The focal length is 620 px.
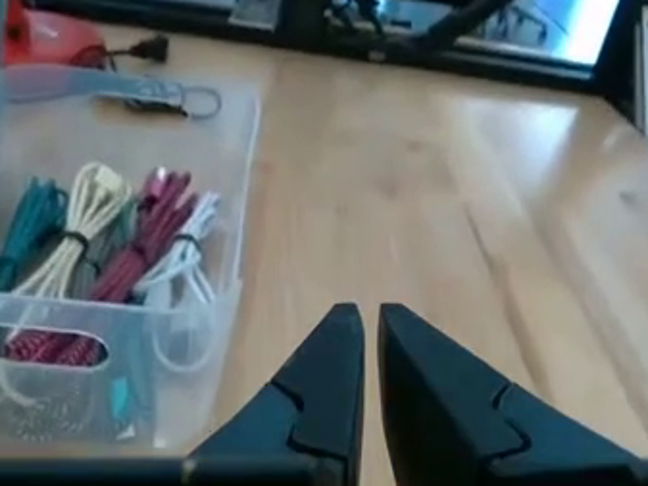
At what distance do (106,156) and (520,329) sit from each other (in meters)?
0.284

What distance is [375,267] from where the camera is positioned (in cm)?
36.0

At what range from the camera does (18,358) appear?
0.711 feet

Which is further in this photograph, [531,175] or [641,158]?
[641,158]

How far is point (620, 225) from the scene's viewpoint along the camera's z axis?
45.6 centimetres

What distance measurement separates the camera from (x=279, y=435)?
0.063 metres

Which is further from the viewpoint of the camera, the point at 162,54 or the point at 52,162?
the point at 162,54

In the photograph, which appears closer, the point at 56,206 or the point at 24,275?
the point at 24,275

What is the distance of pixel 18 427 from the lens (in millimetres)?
230

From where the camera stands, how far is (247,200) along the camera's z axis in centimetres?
39.8

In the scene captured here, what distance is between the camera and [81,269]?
0.298 m

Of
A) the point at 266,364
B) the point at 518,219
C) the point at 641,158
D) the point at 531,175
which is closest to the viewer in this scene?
the point at 266,364

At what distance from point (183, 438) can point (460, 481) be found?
19.0cm

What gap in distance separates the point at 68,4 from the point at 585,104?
23.14 inches

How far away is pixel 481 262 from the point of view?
1.260 ft

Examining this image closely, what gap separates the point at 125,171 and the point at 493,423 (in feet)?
1.225

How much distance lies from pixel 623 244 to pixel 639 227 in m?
0.038

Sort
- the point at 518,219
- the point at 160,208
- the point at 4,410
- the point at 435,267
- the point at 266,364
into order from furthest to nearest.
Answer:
the point at 518,219 → the point at 435,267 → the point at 160,208 → the point at 266,364 → the point at 4,410

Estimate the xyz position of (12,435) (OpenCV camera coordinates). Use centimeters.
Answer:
(-11.7, 7.2, 23.2)

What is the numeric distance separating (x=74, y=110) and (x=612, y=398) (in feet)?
1.343

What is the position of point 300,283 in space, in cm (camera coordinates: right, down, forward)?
(-1.3, 2.1, 33.7)

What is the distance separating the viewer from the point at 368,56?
0.700 m

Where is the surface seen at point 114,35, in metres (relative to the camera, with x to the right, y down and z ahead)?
(-0.221, -0.218, 0.638)
